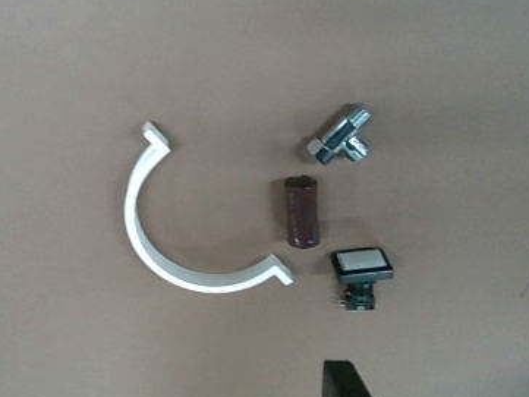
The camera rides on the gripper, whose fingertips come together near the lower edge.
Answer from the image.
Straight-line distance, gripper fingertips to the curved white clip (m)? Reply in plain English.
That's about 0.376 meters.
